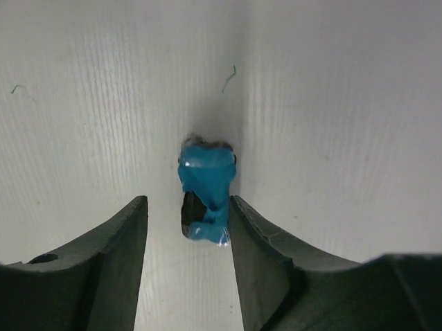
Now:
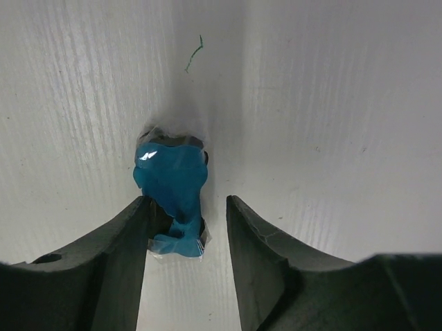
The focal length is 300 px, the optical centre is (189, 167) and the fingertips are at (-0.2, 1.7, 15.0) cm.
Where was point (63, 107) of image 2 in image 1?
[126, 116]
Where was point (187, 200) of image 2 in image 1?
[219, 193]
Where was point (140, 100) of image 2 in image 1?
[185, 113]
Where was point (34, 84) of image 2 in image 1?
[107, 98]
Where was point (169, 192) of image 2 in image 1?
[205, 186]
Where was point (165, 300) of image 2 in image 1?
[193, 288]
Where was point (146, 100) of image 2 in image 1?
[190, 113]
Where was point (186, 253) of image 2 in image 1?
[216, 240]
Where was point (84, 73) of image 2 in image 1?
[145, 91]
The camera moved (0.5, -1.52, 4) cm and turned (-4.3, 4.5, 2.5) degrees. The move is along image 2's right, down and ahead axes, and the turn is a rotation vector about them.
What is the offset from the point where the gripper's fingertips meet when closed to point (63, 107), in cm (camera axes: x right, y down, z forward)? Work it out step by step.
Same point in image 1: (126, 116)
Lens distortion: small
Corrected for the turn = (126, 116) rotated by (4.3, -4.5, -2.5) degrees = (97, 95)
Parallax in x = 97 - 63 = 34 px
Pixels from centre = 97 - 189 = -92 px
Depth = (focal length × move right - pixels from centre × move ahead) / parallax = (300 × 0.5 - (-92) × 4) / 34 = (150 - (-368)) / 34 = 518 / 34 = 15.2 cm
Right of the camera = (x - centre x) × depth / focal length = (63 - 189) × 15.2 / 300 = -6.4 cm
Down from the camera = (y - centre y) × depth / focal length = (107 - 167) × 15.2 / 300 = -3.0 cm
From the fingertips = (right, down, depth) - fingertips = (-6.4, -3.0, 15.2) - (-0.2, 1.7, 15.0) = (-6.2, -4.7, 0.2) cm
Would closing now pinch that exact spot? no
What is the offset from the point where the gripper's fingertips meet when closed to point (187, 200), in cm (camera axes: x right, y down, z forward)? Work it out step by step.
Same point in image 1: (219, 193)
Lens distortion: small
Corrected for the turn = (219, 193) rotated by (4.3, -4.5, -2.5) degrees = (196, 170)
Parallax in y = 170 - 200 = -30 px
Pixels from centre = 170 - 167 = 3 px
Depth = (focal length × move down - pixels from centre × move ahead) / parallax = (300 × (-1.52) - 3 × 4) / (-30) = (-456 - 12) / (-30) = -468 / (-30) = 15.6 cm
Right of the camera = (x - centre x) × depth / focal length = (187 - 189) × 15.6 / 300 = -0.1 cm
Down from the camera = (y - centre y) × depth / focal length = (200 - 167) × 15.6 / 300 = 1.7 cm
From the fingertips = (right, down, depth) - fingertips = (-0.1, 1.7, 15.6) - (-0.2, 1.7, 15.0) = (0.1, 0.0, 0.6) cm
Would closing now pinch that exact spot? yes
